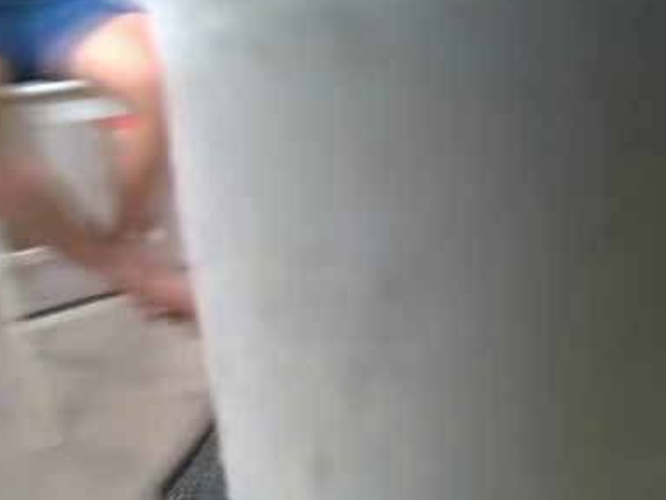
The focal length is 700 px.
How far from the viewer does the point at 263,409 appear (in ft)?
0.21

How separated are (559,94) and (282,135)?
0.80 inches

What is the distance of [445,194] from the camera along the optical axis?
49 millimetres

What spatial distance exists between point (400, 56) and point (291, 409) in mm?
31

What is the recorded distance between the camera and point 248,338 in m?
0.06

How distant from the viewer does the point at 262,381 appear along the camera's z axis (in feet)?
0.20

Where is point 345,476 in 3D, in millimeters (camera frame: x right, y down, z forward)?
(1, 19, 58)

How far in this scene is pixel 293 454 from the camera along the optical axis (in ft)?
0.20

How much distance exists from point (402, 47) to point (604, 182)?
0.64 inches

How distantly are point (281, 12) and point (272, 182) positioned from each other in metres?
0.01

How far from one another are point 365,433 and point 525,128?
1.06 inches

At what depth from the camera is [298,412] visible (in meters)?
0.06

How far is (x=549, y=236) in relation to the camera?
47mm

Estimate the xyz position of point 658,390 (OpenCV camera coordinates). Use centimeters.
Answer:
(2.4, 1.0, 4.9)

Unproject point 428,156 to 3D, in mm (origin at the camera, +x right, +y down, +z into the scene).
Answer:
(7, -6, 49)

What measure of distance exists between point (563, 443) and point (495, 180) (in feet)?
0.07

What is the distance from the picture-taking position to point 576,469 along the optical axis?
0.170 feet

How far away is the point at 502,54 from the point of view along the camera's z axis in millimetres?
45
